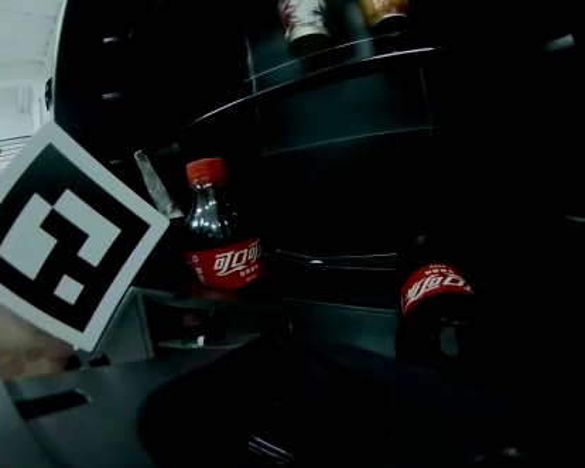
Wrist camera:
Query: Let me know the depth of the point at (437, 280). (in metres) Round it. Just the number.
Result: 0.14
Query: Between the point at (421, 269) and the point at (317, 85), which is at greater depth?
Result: point at (421, 269)
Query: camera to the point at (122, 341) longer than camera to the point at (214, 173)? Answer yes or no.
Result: no
